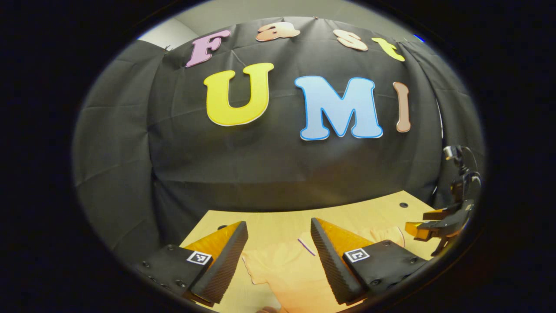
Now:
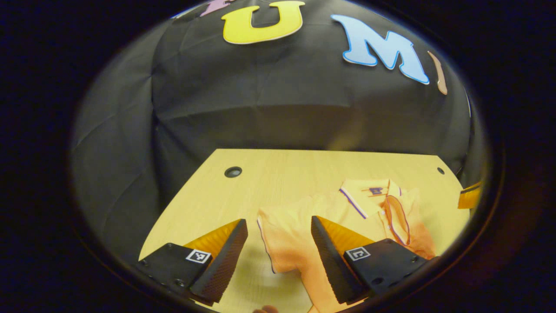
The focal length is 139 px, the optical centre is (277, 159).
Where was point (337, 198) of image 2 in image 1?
[295, 246]
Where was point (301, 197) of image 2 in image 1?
[270, 247]
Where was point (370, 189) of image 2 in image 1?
hidden
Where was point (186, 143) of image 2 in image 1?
[183, 202]
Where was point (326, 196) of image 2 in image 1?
[288, 245]
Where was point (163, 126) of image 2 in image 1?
[161, 183]
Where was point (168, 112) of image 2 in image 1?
[166, 174]
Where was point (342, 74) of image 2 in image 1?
[301, 151]
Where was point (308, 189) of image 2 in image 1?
[276, 241]
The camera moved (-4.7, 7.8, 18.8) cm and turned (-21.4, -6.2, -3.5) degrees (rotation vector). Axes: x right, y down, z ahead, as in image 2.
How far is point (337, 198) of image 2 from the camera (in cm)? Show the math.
In image 1: (295, 246)
Lens distortion: too large to triangulate
Depth: about 29.5 cm
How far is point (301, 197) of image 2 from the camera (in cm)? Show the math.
In image 1: (270, 247)
Lens distortion: too large to triangulate
Depth: about 31.3 cm
